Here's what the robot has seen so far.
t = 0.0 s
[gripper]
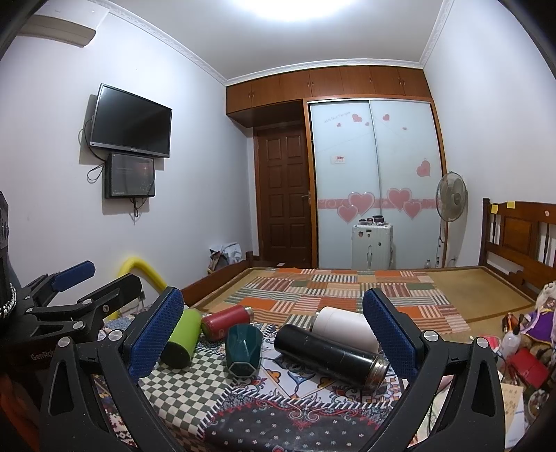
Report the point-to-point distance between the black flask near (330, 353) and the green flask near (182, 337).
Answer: A straight line from the black flask near (330, 353) to the green flask near (182, 337) would be 0.9 feet long.
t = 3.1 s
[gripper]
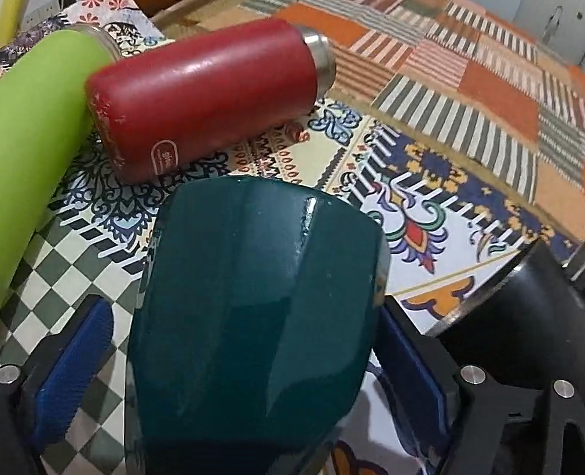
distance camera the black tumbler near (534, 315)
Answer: The image puts the black tumbler near (534, 315) at a depth of 0.3 feet.
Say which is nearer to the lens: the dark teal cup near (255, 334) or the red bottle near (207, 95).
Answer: Of the dark teal cup near (255, 334) and the red bottle near (207, 95), the lower depth value goes to the dark teal cup.
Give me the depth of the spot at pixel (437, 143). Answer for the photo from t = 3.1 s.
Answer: Judging by eye, the spot at pixel (437, 143) is 1.6 feet from the camera.
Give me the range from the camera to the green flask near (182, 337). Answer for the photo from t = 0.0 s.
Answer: Seen from the camera, the green flask near (182, 337) lies at a depth of 1.2 feet.
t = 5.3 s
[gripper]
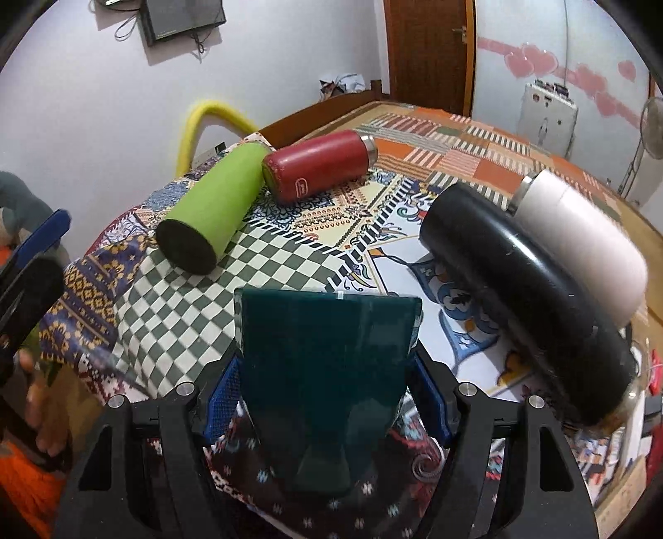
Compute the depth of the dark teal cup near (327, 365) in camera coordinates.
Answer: The camera sees the dark teal cup near (327, 365) at a depth of 0.3 feet.
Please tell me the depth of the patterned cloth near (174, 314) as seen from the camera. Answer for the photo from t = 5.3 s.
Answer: The image puts the patterned cloth near (174, 314) at a depth of 0.6 feet.
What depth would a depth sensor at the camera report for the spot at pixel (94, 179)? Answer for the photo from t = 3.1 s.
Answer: Looking through the camera, the spot at pixel (94, 179) is about 0.6 feet away.
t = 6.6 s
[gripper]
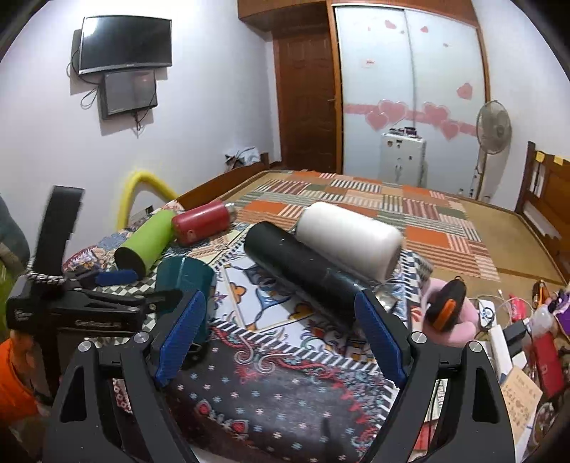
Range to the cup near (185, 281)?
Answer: Looking through the camera, the cup near (185, 281) is about 0.7 feet away.
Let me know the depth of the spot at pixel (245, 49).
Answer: In camera coordinates, the spot at pixel (245, 49) has a depth of 6.1 feet.
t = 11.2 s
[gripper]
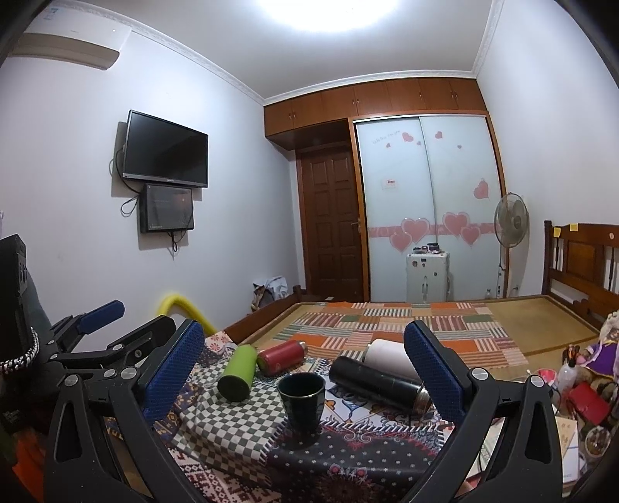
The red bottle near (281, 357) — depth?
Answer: The red bottle near (281, 357) has a depth from the camera of 1.7 feet.
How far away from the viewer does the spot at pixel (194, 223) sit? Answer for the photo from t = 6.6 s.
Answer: In camera coordinates, the spot at pixel (194, 223) has a depth of 1.3 feet.
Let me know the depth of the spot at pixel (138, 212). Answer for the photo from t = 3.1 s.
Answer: The spot at pixel (138, 212) sits 0.5 feet from the camera.
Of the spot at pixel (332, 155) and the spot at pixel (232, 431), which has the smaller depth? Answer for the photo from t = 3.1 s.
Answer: Of the spot at pixel (332, 155) and the spot at pixel (232, 431), the lower depth value goes to the spot at pixel (232, 431).
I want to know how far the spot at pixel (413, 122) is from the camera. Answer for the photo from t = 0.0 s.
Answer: The range from the camera to the spot at pixel (413, 122) is 5.9 feet.
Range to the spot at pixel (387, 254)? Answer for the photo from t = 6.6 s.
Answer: The z-distance from the camera to the spot at pixel (387, 254) is 0.7 feet.
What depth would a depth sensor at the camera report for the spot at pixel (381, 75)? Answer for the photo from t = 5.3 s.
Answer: The spot at pixel (381, 75) lies at roughly 6.9 feet from the camera.
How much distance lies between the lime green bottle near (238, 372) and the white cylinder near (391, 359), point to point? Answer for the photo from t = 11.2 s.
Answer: Between the lime green bottle near (238, 372) and the white cylinder near (391, 359), the distance is 1.0 feet.
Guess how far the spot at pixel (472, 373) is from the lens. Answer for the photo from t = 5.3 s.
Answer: The distance from the camera to the spot at pixel (472, 373) comes out to 0.4 feet.
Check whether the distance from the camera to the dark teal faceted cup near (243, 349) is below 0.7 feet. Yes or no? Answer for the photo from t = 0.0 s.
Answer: No.
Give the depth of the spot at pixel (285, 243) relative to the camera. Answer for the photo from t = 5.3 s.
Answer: The spot at pixel (285, 243) lies at roughly 0.8 feet from the camera.
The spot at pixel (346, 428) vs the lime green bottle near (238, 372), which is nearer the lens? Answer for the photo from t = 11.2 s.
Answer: From the camera's viewpoint, the closer of the spot at pixel (346, 428) and the lime green bottle near (238, 372) is the spot at pixel (346, 428).
